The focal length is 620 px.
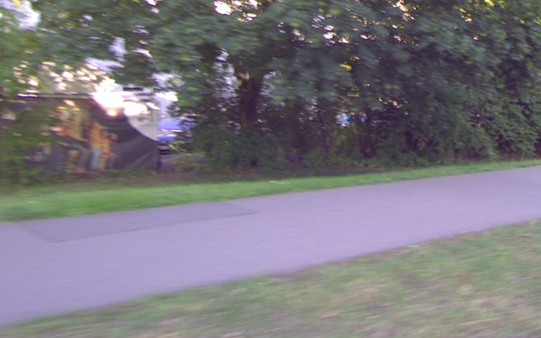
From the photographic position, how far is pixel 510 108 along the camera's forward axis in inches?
685

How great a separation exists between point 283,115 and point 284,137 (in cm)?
168

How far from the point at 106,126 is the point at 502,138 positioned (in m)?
11.0

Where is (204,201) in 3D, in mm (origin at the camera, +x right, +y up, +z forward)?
(-774, -373, 7900)

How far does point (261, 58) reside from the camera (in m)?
10.8

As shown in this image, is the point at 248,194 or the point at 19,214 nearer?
the point at 19,214

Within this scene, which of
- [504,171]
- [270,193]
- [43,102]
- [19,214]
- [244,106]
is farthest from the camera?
[244,106]

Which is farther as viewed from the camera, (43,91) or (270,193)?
(43,91)

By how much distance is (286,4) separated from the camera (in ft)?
30.3

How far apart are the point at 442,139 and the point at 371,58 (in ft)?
20.0

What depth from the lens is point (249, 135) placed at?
15.8 m

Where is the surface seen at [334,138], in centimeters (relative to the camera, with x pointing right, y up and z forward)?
(208, 94, 2002)

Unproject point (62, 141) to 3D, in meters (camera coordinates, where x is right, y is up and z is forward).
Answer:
(-4.60, 0.64, 14.83)

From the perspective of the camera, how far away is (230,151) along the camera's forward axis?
15512mm

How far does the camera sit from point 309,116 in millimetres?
18908

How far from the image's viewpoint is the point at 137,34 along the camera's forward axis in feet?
34.9

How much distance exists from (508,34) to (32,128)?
10.1 m

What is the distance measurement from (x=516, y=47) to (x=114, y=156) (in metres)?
9.54

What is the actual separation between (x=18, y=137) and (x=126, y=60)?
4.30 metres

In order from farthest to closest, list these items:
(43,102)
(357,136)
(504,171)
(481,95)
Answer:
(357,136)
(481,95)
(43,102)
(504,171)

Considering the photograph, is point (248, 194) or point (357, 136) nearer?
point (248, 194)

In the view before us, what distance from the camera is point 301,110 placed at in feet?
58.2

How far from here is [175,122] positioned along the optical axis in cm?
1656
